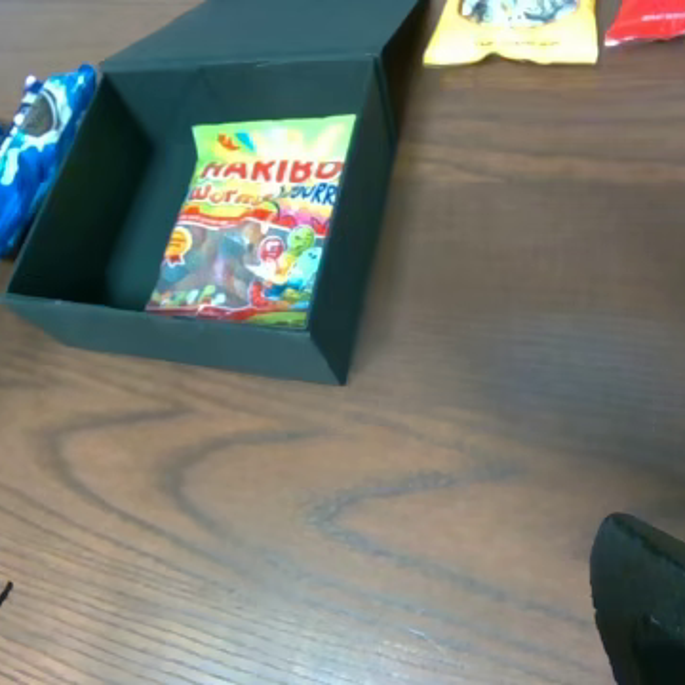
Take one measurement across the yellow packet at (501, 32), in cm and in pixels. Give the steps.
Actual size ≈ 10.4 cm
Edges: (434, 33), (596, 31)
Size in pixels = √((596 - 434)² + (33 - 31)²) = 162 px
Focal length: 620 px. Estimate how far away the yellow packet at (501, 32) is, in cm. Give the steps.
Distance from the camera = focal length · actual size / size in pixels = 620 · 10.4 / 162 = 39.8 cm
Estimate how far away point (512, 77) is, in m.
0.423
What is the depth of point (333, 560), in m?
0.330
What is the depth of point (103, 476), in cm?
39.0
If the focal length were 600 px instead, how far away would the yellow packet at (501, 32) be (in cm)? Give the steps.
Distance from the camera = focal length · actual size / size in pixels = 600 · 10.4 / 162 = 38.5 cm
